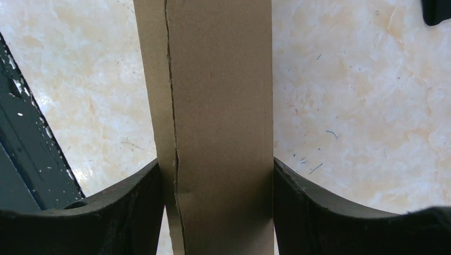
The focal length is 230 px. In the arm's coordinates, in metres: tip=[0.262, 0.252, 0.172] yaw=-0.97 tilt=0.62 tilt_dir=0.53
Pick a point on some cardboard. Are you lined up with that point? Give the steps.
Cardboard: at (207, 61)
Going straight down, the gripper lands at: (219, 160)
Error right in the picture ≈ -0.006 m
Error up in the picture ≈ 0.060 m
Picture right, in the arm's axes = (cos(yaw), sin(yaw)) = (cos(-0.97), sin(-0.97)) = (0.565, -0.825)
Picture up, in the arm's axes = (-sin(yaw), cos(yaw)) = (0.825, 0.565)
Move = error right * picture right + error up * picture up = -0.006 * (0.565, -0.825) + 0.060 * (0.825, 0.565) = (0.046, 0.039) m
Goal = tip + move = (0.262, 0.252) + (0.046, 0.039) = (0.308, 0.291) m
Distance to move = sqrt(0.046^2 + 0.039^2) = 0.060 m
Lined up (within 0.02 m)? 0.060 >= 0.02, so no
